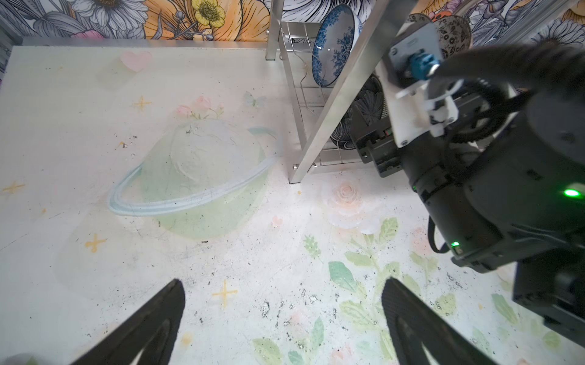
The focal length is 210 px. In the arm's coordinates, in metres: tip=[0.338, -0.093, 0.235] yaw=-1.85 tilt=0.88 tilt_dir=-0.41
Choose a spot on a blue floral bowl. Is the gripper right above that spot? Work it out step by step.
Blue floral bowl: at (335, 44)
Spot straight below the gripper: (259, 277)
Gap right in the image ≈ 0.129 m
Gap up in the image ≈ 0.385 m
Image right, in the arm's axes = (cos(yaw), sin(yaw)) = (cos(-1.85), sin(-1.85)) = (-0.276, -0.961)
Image up, in the arm's axes = (-sin(yaw), cos(yaw)) = (0.961, -0.276)
Move = gap right × image right + gap up × image up = 0.129 × (-0.276, -0.961) + 0.385 × (0.961, -0.276) = (0.334, -0.230) m
Goal = tip + move = (0.338, -0.093) + (0.334, -0.230) = (0.672, -0.323) m
Length of the move = √(0.334² + (-0.230)²) = 0.406 m
Lined up (within 0.02 m)? 0.406 ≥ 0.02, so no
